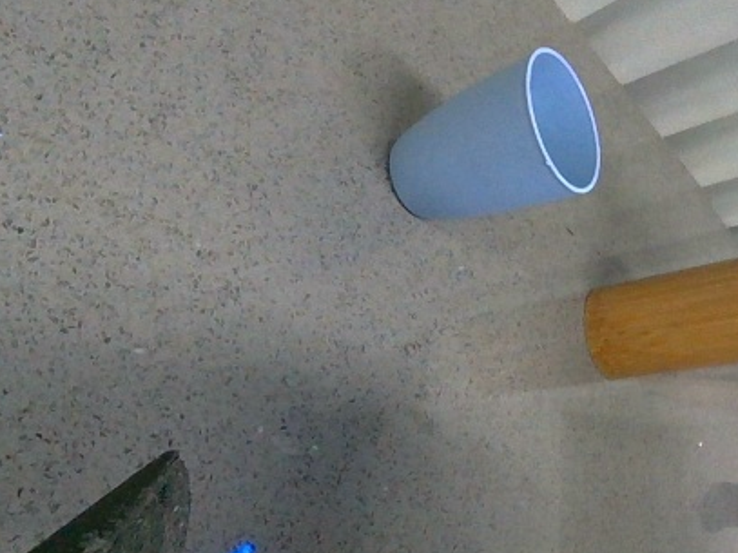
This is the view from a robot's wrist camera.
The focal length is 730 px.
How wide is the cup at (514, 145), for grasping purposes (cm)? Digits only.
6.9

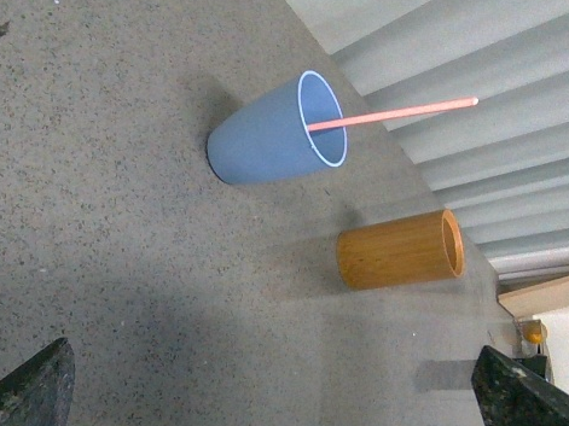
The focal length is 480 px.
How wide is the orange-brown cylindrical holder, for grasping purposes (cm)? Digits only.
7.1

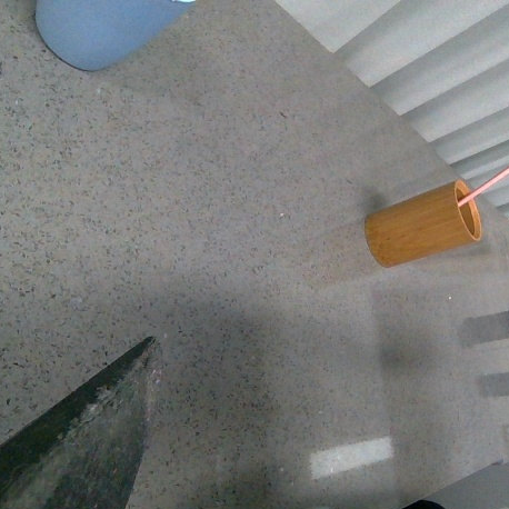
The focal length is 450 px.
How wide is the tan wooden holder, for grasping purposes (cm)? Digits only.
7.2

